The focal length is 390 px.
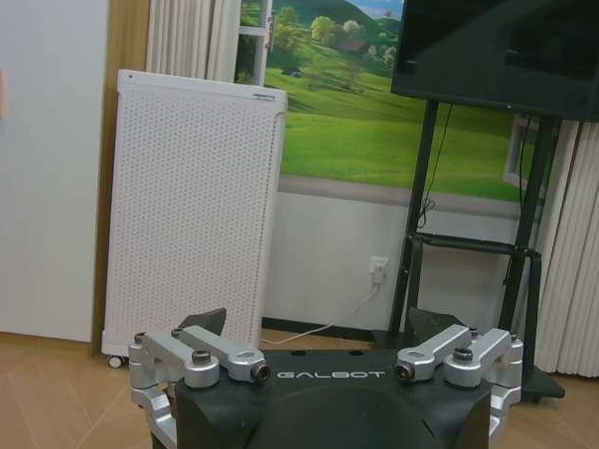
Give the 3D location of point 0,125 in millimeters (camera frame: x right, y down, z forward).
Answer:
(-1023, -338, 1316)

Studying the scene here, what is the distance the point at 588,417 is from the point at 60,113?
7.395 feet

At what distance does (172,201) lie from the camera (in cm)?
131.6

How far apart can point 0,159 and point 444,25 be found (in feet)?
5.525

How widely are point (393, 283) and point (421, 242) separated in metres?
0.353

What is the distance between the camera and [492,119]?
1.771 metres

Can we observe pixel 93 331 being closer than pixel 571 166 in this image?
Yes

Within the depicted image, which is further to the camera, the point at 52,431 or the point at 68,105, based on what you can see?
the point at 68,105

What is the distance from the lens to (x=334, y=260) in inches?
74.07

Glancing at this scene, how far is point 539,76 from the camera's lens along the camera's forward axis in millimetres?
1510

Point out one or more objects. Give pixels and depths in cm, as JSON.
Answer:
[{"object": "appliance", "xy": [193, 216], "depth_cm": 132.4}]

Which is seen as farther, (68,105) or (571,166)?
(571,166)

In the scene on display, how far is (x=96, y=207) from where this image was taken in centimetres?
135.3

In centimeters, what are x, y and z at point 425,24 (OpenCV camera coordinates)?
(48.1, -76.3, 147.3)

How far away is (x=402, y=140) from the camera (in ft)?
5.882

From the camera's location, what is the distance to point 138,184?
1307 millimetres

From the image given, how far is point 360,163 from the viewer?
1.810 metres

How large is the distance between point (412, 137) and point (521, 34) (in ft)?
1.834
